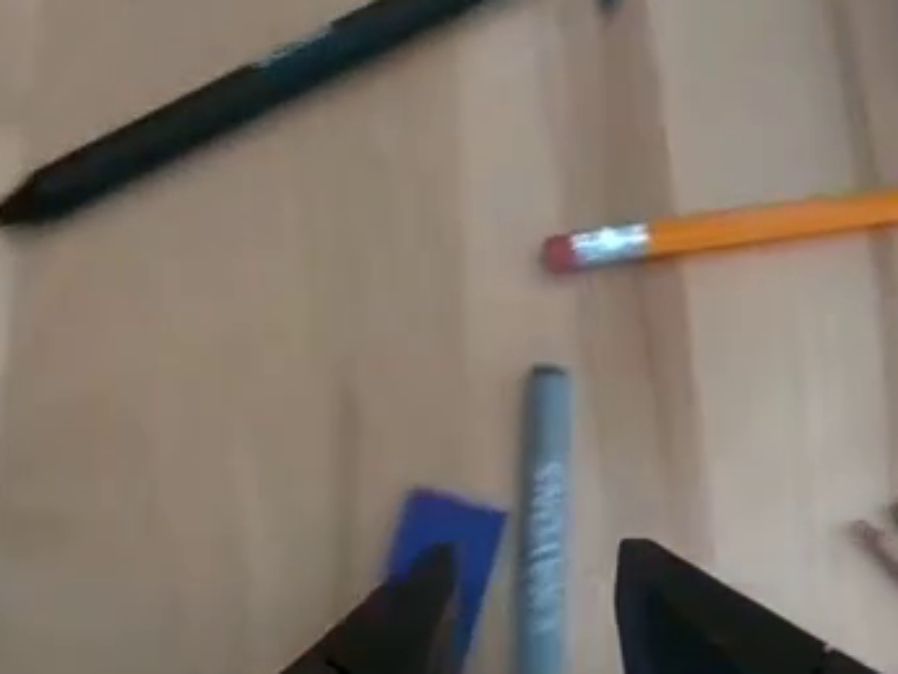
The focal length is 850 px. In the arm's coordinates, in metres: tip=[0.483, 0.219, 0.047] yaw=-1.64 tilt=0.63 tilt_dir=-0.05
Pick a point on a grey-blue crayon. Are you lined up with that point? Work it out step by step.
Grey-blue crayon: pixel (545, 456)
Where the gripper would land, going straight down: (513, 604)
Error right in the picture ≈ 0.007 m
Error up in the picture ≈ 0.029 m
Picture right, in the arm's axes = (cos(yaw), sin(yaw)) = (cos(-1.64), sin(-1.64)) = (-0.069, -0.998)
Picture up, in the arm's axes = (-sin(yaw), cos(yaw)) = (0.998, -0.069)
Move = error right * picture right + error up * picture up = 0.007 * (-0.069, -0.998) + 0.029 * (0.998, -0.069) = (0.028, -0.009) m
Target = tip + move = (0.483, 0.219) + (0.028, -0.009) = (0.511, 0.210) m
Length of the move = sqrt(0.028^2 + (-0.009)^2) = 0.029 m
Lined up (within 0.02 m)? 0.029 >= 0.02, so no
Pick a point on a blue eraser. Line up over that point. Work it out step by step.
Blue eraser: pixel (441, 519)
Where the gripper would land, going straight down: (513, 604)
Error right in the picture ≈ -0.013 m
Error up in the picture ≈ 0.016 m
Picture right, in the arm's axes = (cos(yaw), sin(yaw)) = (cos(-1.64), sin(-1.64)) = (-0.069, -0.998)
Picture up, in the arm's axes = (-sin(yaw), cos(yaw)) = (0.998, -0.069)
Move = error right * picture right + error up * picture up = -0.013 * (-0.069, -0.998) + 0.016 * (0.998, -0.069) = (0.017, 0.012) m
Target = tip + move = (0.483, 0.219) + (0.017, 0.012) = (0.500, 0.231) m
Length of the move = sqrt(0.017^2 + 0.012^2) = 0.021 m
Already lined up (within 0.02 m)? 0.021 >= 0.02, so no
